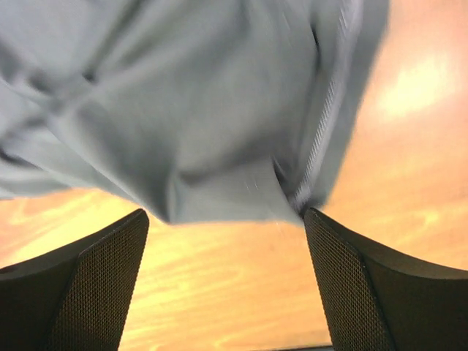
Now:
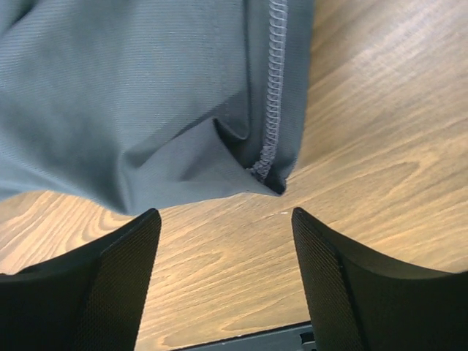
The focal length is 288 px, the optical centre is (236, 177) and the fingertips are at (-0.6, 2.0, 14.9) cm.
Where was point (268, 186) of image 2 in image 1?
[300, 215]
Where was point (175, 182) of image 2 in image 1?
[221, 201]
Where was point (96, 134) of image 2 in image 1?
[162, 153]
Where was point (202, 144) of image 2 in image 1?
[254, 175]
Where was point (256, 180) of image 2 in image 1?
[292, 210]
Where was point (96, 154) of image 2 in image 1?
[156, 169]
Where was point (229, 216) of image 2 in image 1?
[255, 239]
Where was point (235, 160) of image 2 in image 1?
[279, 193]
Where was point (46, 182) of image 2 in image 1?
[106, 183]
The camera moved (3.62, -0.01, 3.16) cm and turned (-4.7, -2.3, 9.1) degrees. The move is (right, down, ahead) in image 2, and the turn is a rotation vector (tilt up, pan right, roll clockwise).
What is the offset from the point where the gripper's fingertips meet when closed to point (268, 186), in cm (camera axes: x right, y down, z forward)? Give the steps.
Same point in image 1: (300, 215)
Lens distortion: small
With the camera's turn undone = (300, 215) rotated by (4.7, 2.3, -9.1) degrees = (315, 180)
Disparity in x = 315 - 268 = 47 px
Pixels from centre = 315 - 236 = 79 px
Depth = (focal length · move right - pixels from centre · move ahead) / disparity = (288 · 3.62 - 79 · 3.16) / 47 = (1042.56 - 249.64) / 47 = 792.92 / 47 = 16.9 cm
Right of the camera = (x - centre x) · depth / focal length = (268 - 236) · 16.9 / 288 = 1.9 cm
Down from the camera = (y - centre y) · depth / focal length = (186 - 177) · 16.9 / 288 = 0.5 cm
From the fingertips = (right, down, depth) - fingertips = (1.9, 0.5, 16.9) - (-0.6, 2.0, 14.9) = (2.5, -1.5, 2.0) cm
If I closed now, would that point be between the fingertips? no
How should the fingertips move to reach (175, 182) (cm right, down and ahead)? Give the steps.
Same point in image 1: (221, 201)
Lens distortion: small
With the camera's turn undone = (221, 201) rotated by (4.7, 2.3, -9.1) degrees = (235, 179)
Disparity in x = 235 - 175 = 60 px
Pixels from centre = 235 - 236 = -1 px
Depth = (focal length · move right - pixels from centre · move ahead) / disparity = (288 · 3.62 - (-1) · 3.16) / 60 = (1042.56 - (-3.16)) / 60 = 1045.72 / 60 = 17.4 cm
Right of the camera = (x - centre x) · depth / focal length = (175 - 236) · 17.4 / 288 = -3.7 cm
Down from the camera = (y - centre y) · depth / focal length = (182 - 177) · 17.4 / 288 = 0.3 cm
From the fingertips = (right, down, depth) - fingertips = (-3.7, 0.3, 17.4) - (-0.6, 2.0, 14.9) = (-3.1, -1.7, 2.5) cm
If I closed now, would that point be between the fingertips? no
